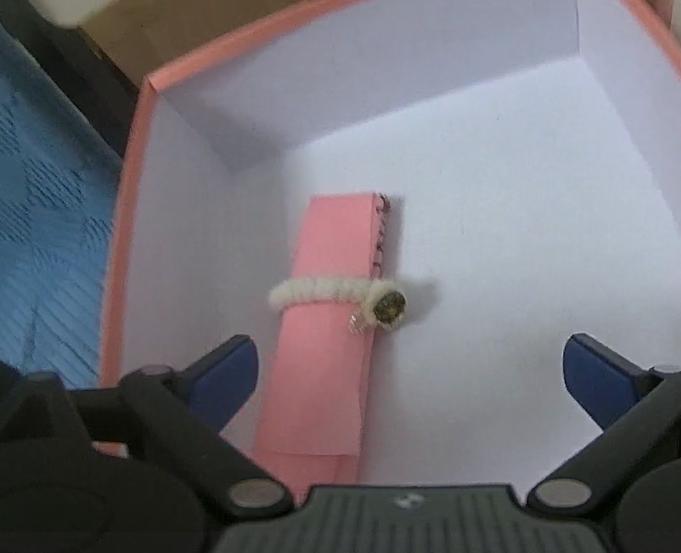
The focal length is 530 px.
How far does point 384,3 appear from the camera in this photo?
11.57 inches

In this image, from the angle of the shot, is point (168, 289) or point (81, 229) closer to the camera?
point (168, 289)

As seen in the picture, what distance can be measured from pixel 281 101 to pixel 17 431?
0.311 metres

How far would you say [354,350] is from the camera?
273 mm

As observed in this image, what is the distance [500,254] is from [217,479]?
0.261m

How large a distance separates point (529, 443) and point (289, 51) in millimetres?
277

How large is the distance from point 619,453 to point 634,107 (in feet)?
0.919

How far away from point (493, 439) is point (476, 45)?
0.828 feet

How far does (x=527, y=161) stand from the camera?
0.314 m

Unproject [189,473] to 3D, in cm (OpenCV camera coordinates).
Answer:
(-2.1, 2.7, 6.6)

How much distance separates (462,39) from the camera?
12.48 inches

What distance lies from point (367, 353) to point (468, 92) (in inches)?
7.99

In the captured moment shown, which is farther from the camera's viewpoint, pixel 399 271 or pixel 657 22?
pixel 399 271

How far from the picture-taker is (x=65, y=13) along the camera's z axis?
0.281m

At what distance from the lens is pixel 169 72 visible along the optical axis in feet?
1.061

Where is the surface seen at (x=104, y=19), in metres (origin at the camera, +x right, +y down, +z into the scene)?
(-0.473, -0.475, 0.847)

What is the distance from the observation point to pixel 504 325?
0.282 meters

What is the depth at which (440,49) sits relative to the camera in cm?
32.3

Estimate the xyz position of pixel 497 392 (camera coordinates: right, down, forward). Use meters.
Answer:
(0.083, 0.064, 0.269)

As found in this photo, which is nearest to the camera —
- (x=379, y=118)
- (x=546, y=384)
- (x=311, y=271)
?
(x=546, y=384)

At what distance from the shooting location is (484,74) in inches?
13.44

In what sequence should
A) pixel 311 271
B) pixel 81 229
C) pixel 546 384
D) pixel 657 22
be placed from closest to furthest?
1. pixel 657 22
2. pixel 546 384
3. pixel 311 271
4. pixel 81 229

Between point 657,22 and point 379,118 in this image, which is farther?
point 379,118
